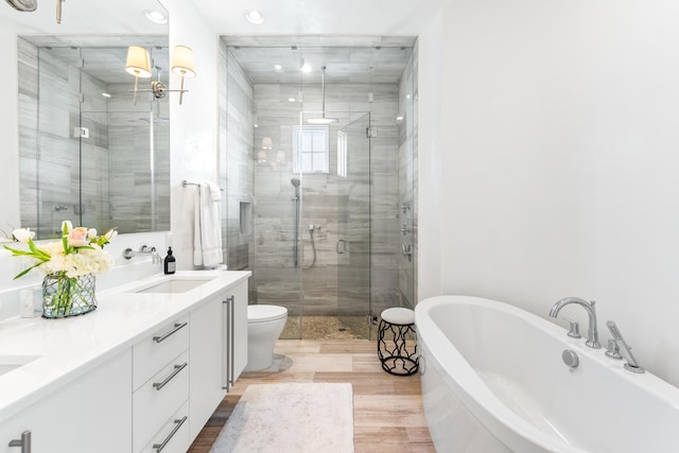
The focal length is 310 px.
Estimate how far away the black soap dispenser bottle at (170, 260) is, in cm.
187.9
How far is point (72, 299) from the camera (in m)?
1.11
